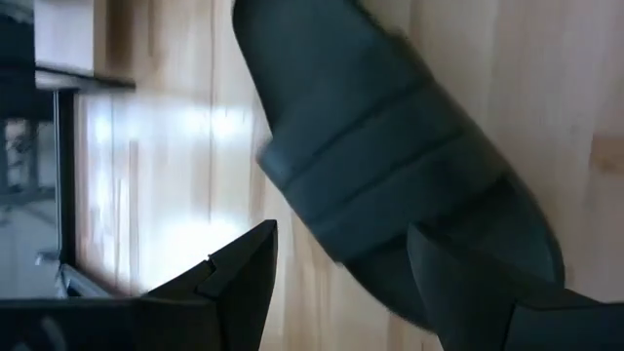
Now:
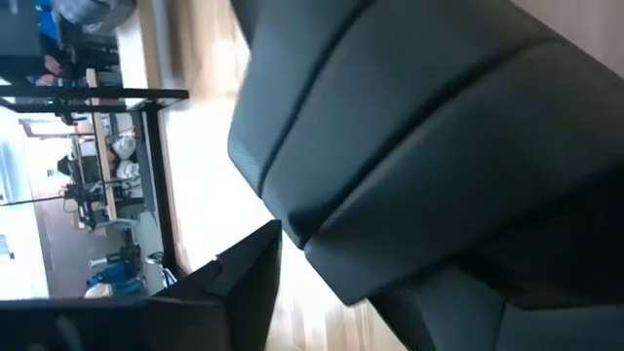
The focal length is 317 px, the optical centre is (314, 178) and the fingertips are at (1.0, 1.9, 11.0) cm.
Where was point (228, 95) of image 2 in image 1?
[196, 96]
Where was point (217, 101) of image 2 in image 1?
[180, 99]
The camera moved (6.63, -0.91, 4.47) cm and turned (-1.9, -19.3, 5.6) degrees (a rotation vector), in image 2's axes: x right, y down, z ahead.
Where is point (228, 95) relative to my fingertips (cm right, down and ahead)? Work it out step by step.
Match in image 1: (196, 96)
Lens distortion: small
Corrected for the turn = (196, 96) rotated by (1.9, 19.3, -5.6) degrees = (300, 97)
Parallax in x = 300 - 228 = 72 px
Pixels from centre = 300 - 314 = -14 px
Depth = (focal length * move right - pixels from centre * move ahead) / parallax = (317 * 6.63 - (-14) * 4.47) / 72 = (2101.71 - (-62.58)) / 72 = 2164.29 / 72 = 30.1 cm
Right of the camera = (x - centre x) * depth / focal length = (228 - 314) * 30.1 / 317 = -8.2 cm
Down from the camera = (y - centre y) * depth / focal length = (95 - 178) * 30.1 / 317 = -7.9 cm
Offset = (right, down, depth) - fingertips = (-8.2, -7.9, 30.1) - (1.0, 1.9, 11.0) = (-9.2, -9.8, 19.1) cm
Between the fingers? no
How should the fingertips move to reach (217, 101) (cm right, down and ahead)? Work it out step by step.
Match in image 1: (180, 99)
Lens distortion: small
Corrected for the turn = (180, 99) rotated by (1.9, 19.3, -5.6) degrees = (286, 102)
Parallax in x = 286 - 217 = 69 px
Pixels from centre = 286 - 314 = -28 px
Depth = (focal length * move right - pixels from centre * move ahead) / parallax = (317 * 6.63 - (-28) * 4.47) / 69 = (2101.71 - (-125.16)) / 69 = 2226.87 / 69 = 32.3 cm
Right of the camera = (x - centre x) * depth / focal length = (217 - 314) * 32.3 / 317 = -9.9 cm
Down from the camera = (y - centre y) * depth / focal length = (101 - 178) * 32.3 / 317 = -7.8 cm
Offset = (right, down, depth) - fingertips = (-9.9, -7.8, 32.3) - (1.0, 1.9, 11.0) = (-10.9, -9.7, 21.3) cm
Between the fingers? no
